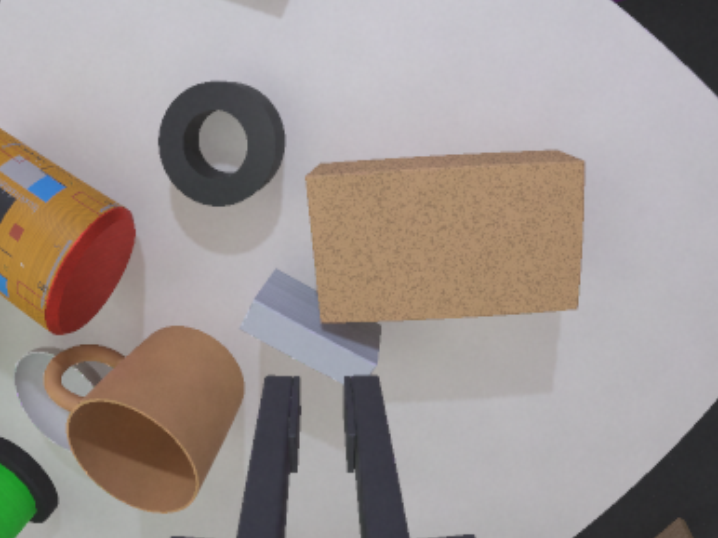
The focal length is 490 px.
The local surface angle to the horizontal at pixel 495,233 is 0°.
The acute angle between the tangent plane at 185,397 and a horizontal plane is 89°.
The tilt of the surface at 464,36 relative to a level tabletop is 0°.
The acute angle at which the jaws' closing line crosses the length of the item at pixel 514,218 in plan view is 5°.
